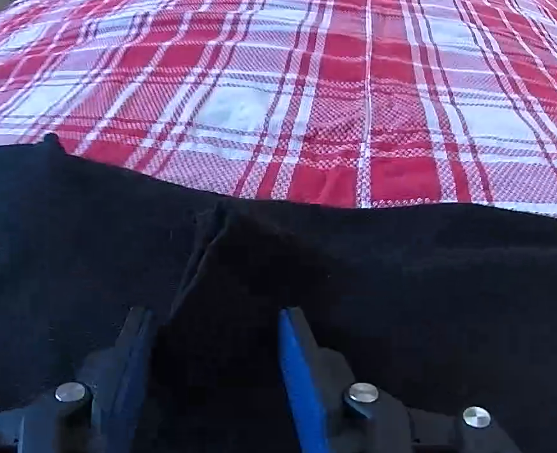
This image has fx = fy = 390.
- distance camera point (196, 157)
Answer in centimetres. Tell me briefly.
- Close to 20.7 cm.
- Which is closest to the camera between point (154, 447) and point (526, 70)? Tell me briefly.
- Point (154, 447) is nearer the lens.
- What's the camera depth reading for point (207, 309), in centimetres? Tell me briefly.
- Looks like 12.0 cm.
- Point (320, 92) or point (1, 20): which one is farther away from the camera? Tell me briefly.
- My answer is point (1, 20).
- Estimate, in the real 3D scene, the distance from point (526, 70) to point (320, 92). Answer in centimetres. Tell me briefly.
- About 19.4 cm.
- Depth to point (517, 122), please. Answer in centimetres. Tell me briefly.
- 20.4 cm.
